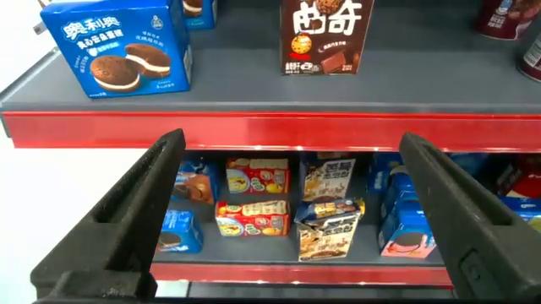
> Please compare the brown box at [325, 35] and pixel [216, 211] and say which is nearer to the camera.
The brown box at [325, 35].
> What's the distance from my viewpoint to the blue box at [118, 46]?
26 cm.
> From this vantage point, how far off is pixel [96, 80]?
29 cm.
> In this picture, how far from the camera is pixel [337, 139]?
30 cm.
> How much distance lies between the brown box at [325, 35] and the blue box at [118, 46], point to point?
21 cm.
> Pixel [337, 139] from pixel [500, 84], distance?
20 cm.
